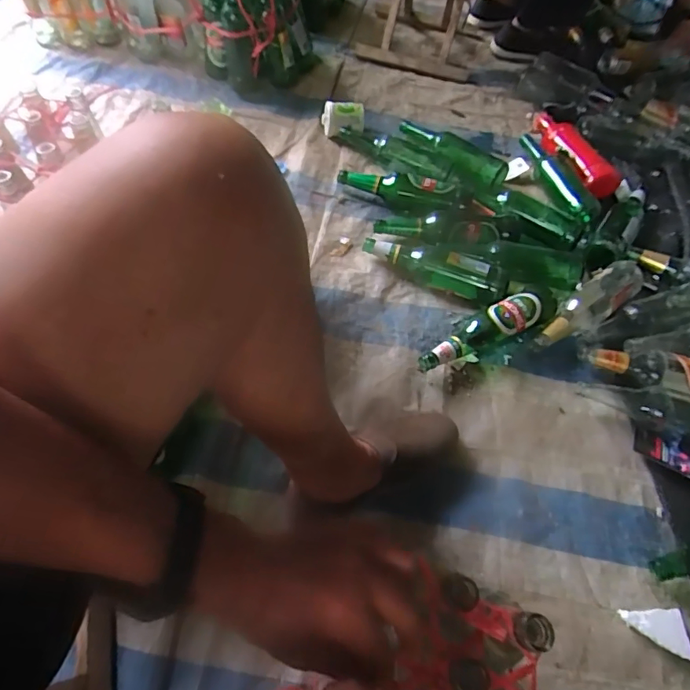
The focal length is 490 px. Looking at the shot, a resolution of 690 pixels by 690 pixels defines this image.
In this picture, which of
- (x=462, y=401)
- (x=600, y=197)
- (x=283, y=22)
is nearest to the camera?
(x=462, y=401)

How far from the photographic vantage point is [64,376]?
272 mm

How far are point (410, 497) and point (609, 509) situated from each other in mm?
296

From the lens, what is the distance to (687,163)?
1.135 meters

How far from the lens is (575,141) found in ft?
3.633

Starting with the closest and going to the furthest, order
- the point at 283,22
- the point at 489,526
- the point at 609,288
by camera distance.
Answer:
the point at 489,526, the point at 609,288, the point at 283,22

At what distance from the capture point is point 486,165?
3.466 ft

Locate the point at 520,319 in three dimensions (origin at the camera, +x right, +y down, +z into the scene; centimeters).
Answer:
(28.8, -4.2, 79.8)

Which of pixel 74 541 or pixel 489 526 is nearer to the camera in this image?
pixel 74 541

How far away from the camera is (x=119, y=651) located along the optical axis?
1.841 ft

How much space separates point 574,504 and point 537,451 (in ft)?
0.287

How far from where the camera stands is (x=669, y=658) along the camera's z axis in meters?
0.612

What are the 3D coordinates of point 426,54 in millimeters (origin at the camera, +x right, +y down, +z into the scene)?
(226, -806, 1353)

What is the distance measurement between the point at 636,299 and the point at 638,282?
0.126 ft

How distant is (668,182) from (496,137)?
1.310ft

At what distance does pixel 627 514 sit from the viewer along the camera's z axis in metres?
0.702

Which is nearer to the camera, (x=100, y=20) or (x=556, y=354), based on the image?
(x=556, y=354)

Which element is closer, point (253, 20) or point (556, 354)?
point (556, 354)

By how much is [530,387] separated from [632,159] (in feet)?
2.395

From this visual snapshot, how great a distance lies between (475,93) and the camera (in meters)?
1.294

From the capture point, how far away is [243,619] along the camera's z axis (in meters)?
0.311

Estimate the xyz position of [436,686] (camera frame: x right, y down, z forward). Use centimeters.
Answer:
(6.8, 25.5, 36.4)

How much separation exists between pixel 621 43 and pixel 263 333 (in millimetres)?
1606
